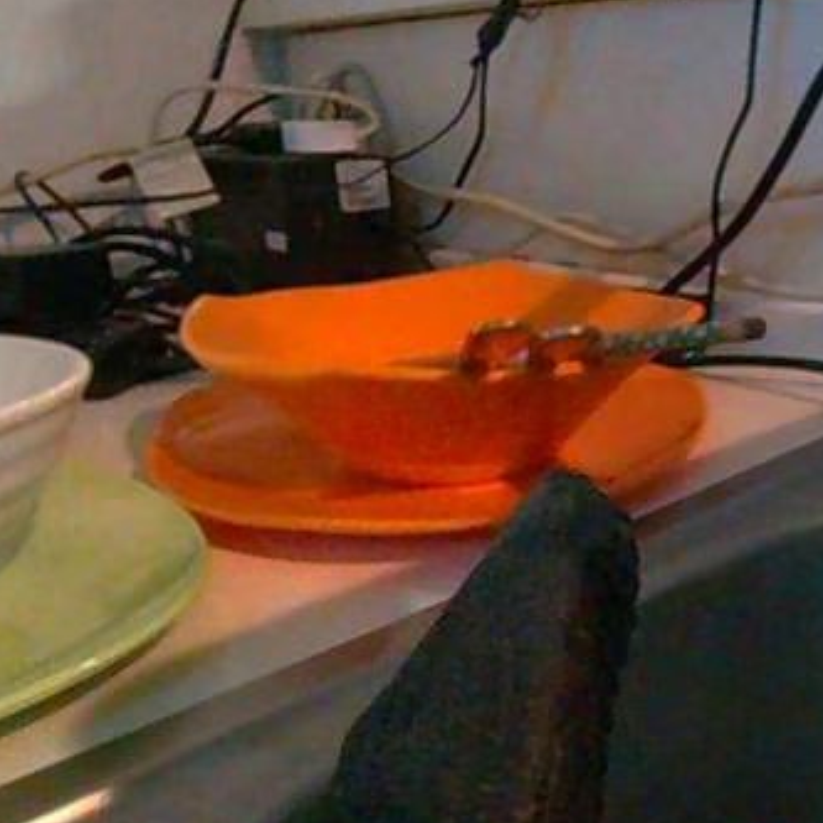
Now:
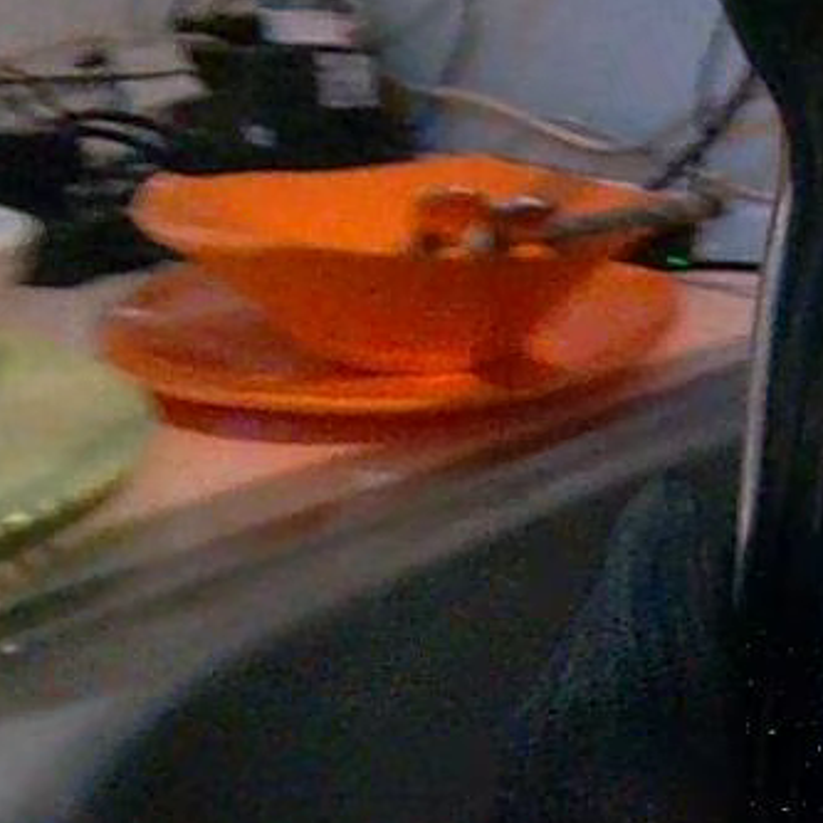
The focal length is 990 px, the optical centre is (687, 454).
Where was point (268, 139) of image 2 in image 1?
[283, 244]
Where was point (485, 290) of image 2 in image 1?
[527, 407]
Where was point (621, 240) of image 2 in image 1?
[654, 353]
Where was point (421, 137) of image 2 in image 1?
[433, 236]
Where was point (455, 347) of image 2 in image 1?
[496, 459]
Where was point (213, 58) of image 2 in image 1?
[230, 167]
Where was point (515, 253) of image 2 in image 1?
[556, 372]
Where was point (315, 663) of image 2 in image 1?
hidden
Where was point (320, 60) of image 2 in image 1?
[335, 167]
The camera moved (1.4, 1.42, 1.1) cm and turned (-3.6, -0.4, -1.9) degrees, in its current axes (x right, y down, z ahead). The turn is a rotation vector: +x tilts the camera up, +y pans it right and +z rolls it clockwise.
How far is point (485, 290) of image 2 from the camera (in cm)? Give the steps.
Match in image 1: (527, 407)
Lens distortion: small
Without the rotation = (527, 407) rotated by (3.6, 0.4, 1.9) degrees = (536, 339)
Parallax in x = 536 − 485 = 51 px
Pixels from centre = 536 − 687 = -151 px
Depth = (focal length × move right − pixels from centre × move ahead) ÷ parallax = (990 × 1.4 − (-151) × 1.1) ÷ 51 = (1386 − (-166.1)) ÷ 51 = 1552.1 ÷ 51 = 30.4 cm
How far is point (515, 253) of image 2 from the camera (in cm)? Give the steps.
Match in image 1: (556, 372)
Lens distortion: small
Without the rotation = (556, 372) rotated by (3.6, 0.4, 1.9) degrees = (566, 305)
Parallax in y = 305 − 253 = 52 px
Pixels from centre = 305 − 454 = -149 px
Depth = (focal length × move down − pixels from centre × move ahead) ÷ parallax = (990 × 1.42 − (-149) × 1.1) ÷ 52 = (1405.8 − (-163.9)) ÷ 52 = 1569.7 ÷ 52 = 30.2 cm
